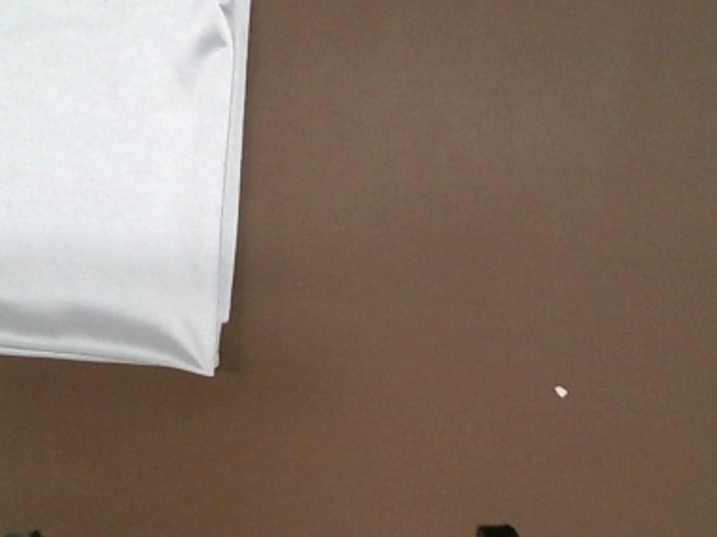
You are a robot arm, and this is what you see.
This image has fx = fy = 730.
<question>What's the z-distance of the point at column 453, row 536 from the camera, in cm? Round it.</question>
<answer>63</answer>
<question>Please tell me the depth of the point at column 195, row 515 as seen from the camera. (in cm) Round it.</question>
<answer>61</answer>
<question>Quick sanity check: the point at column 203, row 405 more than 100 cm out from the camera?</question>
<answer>no</answer>
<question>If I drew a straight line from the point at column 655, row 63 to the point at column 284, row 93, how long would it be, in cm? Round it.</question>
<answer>29</answer>
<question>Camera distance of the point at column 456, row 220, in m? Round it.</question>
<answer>0.60</answer>
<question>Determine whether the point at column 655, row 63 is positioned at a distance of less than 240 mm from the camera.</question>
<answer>no</answer>
